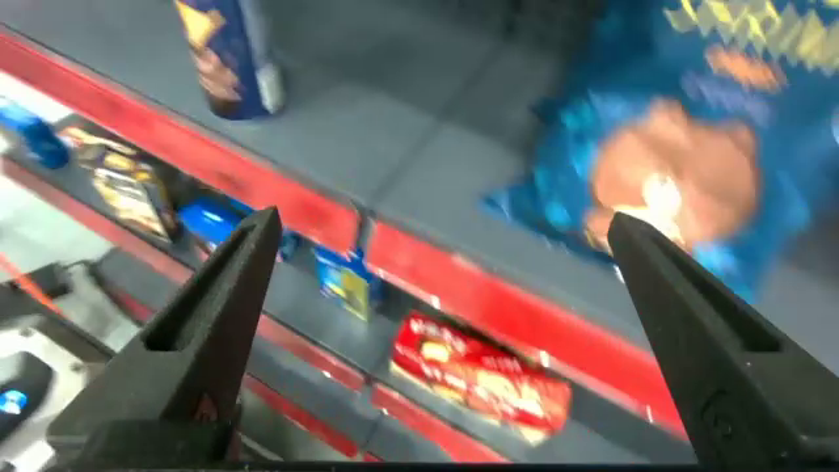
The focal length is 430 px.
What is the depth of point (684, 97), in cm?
23.1
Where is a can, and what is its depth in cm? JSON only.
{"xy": [240, 79], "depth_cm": 32.2}
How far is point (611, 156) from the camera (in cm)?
25.5
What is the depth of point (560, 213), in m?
0.28
